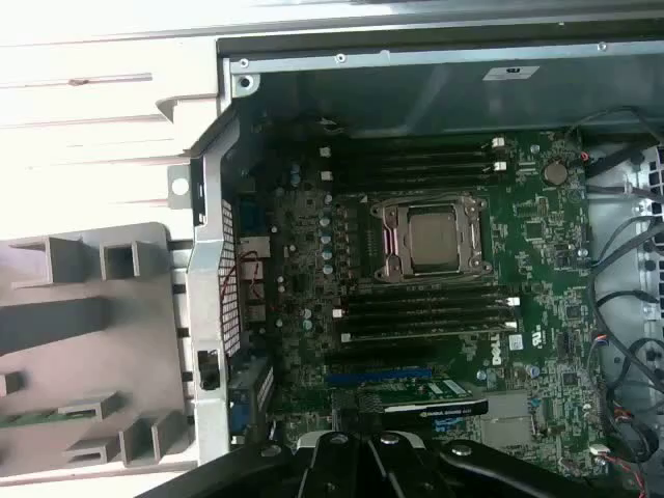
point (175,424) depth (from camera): 35cm
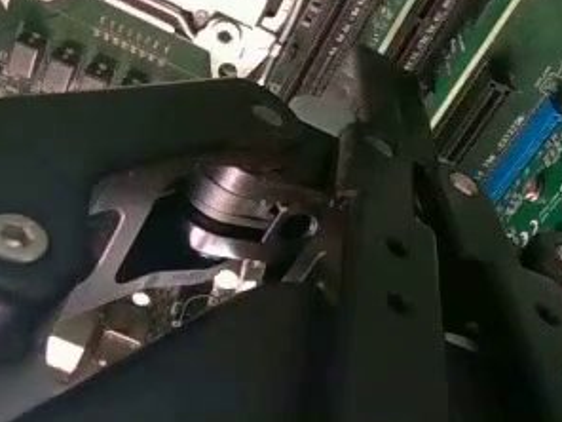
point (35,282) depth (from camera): 7cm
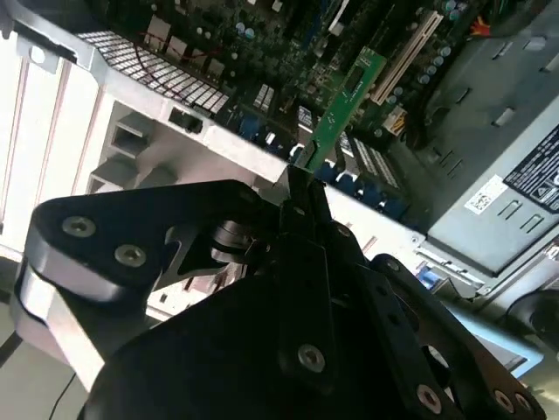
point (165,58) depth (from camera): 30cm
